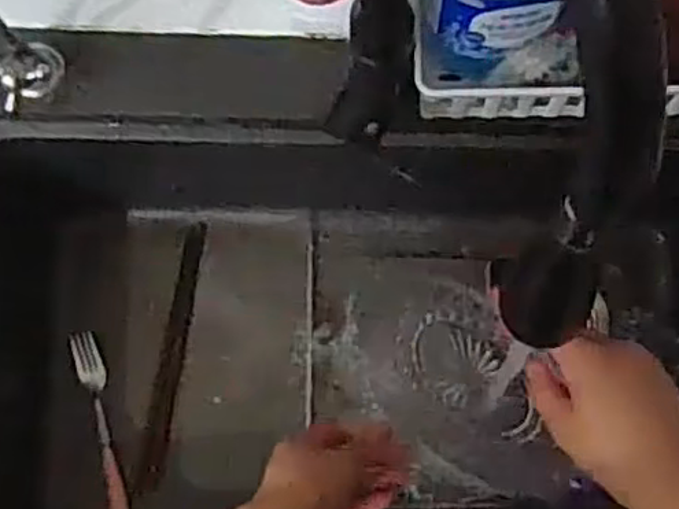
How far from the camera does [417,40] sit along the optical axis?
61.9 centimetres

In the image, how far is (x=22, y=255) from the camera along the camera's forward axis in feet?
2.667

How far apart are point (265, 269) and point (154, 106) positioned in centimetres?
18.9

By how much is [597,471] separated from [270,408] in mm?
418

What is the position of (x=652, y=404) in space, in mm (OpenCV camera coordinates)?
(172, 82, 455)

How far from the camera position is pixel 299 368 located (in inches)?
32.60

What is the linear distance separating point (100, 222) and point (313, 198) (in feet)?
0.645

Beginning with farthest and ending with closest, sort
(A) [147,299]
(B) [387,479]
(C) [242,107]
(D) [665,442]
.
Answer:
(A) [147,299] > (C) [242,107] > (B) [387,479] > (D) [665,442]

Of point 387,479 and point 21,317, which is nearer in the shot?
point 387,479

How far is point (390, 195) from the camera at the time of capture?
2.731 ft

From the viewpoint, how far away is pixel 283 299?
0.844 metres

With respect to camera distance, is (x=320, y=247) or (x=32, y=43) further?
(x=320, y=247)

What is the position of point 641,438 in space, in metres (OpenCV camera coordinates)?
(0.164, 0.100, 0.450)

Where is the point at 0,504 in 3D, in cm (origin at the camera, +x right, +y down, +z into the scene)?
(-28.8, 21.6, 77.3)

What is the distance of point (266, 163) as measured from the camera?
2.807 ft

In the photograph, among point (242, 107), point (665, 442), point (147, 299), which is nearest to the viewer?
point (665, 442)

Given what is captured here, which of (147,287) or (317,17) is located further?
(147,287)

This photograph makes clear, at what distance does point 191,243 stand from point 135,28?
0.222 m

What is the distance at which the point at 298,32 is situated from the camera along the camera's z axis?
0.707 metres

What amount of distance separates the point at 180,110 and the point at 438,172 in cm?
23.5

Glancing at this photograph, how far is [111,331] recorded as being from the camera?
0.835m

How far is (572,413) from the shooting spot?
0.472 m

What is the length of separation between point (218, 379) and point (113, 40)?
1.026 feet
